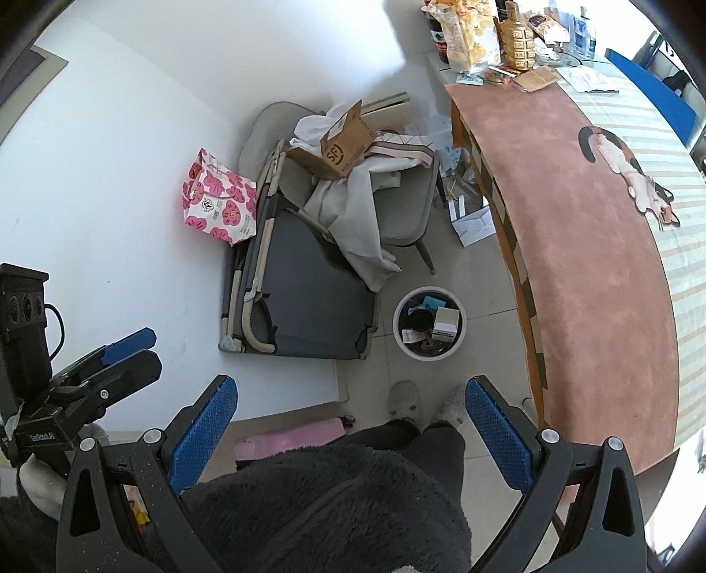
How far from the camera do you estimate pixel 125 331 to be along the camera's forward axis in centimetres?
38.6

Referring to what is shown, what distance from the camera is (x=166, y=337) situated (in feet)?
1.559

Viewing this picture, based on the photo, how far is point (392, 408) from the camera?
102.3cm

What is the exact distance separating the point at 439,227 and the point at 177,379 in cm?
115.4

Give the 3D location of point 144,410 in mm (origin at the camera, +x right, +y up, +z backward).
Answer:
(-395, -220, -385)

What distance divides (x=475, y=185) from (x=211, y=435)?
52.07 inches

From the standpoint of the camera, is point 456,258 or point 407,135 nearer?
point 407,135

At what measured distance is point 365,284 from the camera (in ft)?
3.657

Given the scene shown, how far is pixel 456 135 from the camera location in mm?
612

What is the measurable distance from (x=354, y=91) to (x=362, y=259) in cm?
59.6

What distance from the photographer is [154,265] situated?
0.474 meters

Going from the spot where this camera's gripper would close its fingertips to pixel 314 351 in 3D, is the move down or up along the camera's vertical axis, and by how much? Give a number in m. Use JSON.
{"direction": "down", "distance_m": 0.131}

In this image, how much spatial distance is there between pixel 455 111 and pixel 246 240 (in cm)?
62.6

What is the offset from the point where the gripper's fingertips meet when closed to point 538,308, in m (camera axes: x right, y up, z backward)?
(0.296, 0.019, -0.217)

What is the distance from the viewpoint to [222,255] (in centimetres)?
67.1

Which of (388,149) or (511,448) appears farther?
(388,149)

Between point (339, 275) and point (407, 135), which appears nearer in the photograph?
point (407, 135)

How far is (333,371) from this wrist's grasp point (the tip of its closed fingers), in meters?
1.035

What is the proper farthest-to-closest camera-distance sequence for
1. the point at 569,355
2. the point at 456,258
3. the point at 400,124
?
the point at 456,258, the point at 400,124, the point at 569,355

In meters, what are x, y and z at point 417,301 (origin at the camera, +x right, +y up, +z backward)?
(0.240, -0.013, -0.917)

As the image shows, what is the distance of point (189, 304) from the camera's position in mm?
551

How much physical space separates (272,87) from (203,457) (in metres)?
0.944

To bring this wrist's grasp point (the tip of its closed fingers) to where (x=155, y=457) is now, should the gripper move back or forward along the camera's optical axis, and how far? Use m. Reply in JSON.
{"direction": "back", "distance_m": 0.077}

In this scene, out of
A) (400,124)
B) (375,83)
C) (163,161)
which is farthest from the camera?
(400,124)

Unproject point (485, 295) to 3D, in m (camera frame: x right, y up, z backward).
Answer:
(0.567, 0.008, -1.017)

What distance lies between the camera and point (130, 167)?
1.348ft

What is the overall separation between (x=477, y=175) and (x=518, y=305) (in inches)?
13.95
